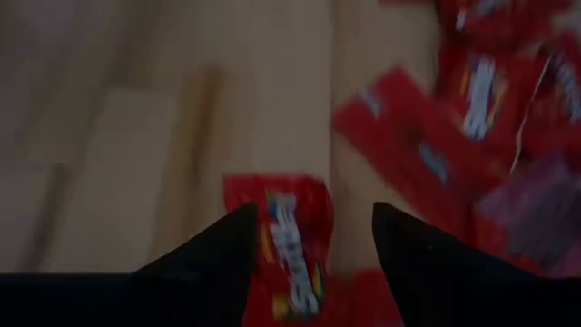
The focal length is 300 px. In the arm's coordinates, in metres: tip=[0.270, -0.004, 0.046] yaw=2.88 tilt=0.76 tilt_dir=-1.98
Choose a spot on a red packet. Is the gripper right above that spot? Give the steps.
Red packet: at (290, 250)
Going straight down, the gripper lands at: (303, 234)
Error right in the image ≈ -0.006 m
Error up in the image ≈ -0.008 m
Image right, in the arm's axes = (cos(yaw), sin(yaw)) = (cos(2.88), sin(2.88)) = (-0.966, 0.259)
Image up, in the arm's axes = (-sin(yaw), cos(yaw)) = (-0.259, -0.966)
Move = error right · image right + error up · image up = -0.006 · (-0.966, 0.259) + (-0.008) · (-0.259, -0.966) = (0.008, 0.006) m
Target = tip + move = (0.270, -0.004) + (0.008, 0.006) = (0.278, 0.002) m
Distance to move = √(0.008² + 0.006²) = 0.010 m
Lined up (within 0.02 m)? 0.010 < 0.02, so yes
